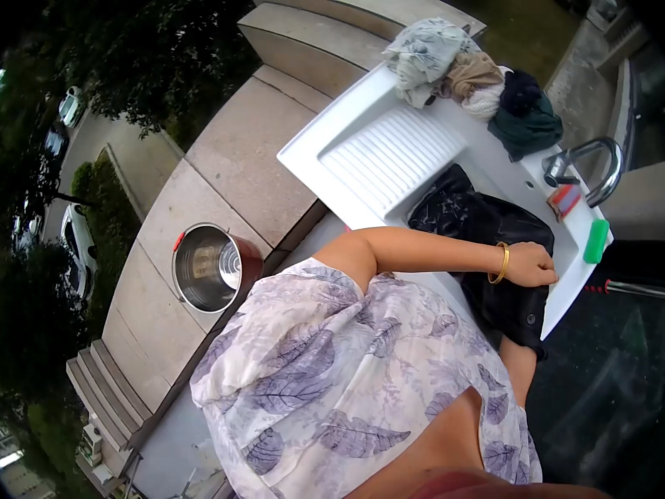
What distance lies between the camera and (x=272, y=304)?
0.608 ft

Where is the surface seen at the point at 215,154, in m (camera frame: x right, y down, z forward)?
(-0.618, -0.517, 1.209)

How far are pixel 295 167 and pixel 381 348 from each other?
0.429 meters

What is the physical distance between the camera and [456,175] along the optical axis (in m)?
0.574

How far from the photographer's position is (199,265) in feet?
4.032

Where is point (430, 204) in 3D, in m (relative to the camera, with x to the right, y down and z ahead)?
(0.234, -0.110, 0.582)

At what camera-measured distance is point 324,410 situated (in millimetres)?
138

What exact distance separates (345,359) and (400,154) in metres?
0.484

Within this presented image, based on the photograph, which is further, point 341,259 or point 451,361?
point 341,259

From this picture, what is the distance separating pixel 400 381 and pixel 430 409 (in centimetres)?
3.2

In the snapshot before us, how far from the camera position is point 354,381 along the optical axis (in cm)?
14.9

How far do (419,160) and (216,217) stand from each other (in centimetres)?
101.1

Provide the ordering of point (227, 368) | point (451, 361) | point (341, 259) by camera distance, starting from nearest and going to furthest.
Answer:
point (227, 368) → point (451, 361) → point (341, 259)

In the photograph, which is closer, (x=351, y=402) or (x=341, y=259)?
(x=351, y=402)

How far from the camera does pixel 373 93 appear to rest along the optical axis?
1.623ft

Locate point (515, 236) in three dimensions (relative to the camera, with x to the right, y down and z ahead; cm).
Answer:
(35.3, -3.2, 40.6)

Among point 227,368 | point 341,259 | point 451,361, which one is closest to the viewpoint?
point 227,368

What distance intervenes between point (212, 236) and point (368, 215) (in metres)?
1.019

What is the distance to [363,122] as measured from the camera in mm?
526

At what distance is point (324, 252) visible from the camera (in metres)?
0.312

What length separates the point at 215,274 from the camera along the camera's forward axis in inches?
45.58

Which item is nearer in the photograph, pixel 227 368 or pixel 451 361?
pixel 227 368

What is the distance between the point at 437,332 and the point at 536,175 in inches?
18.41
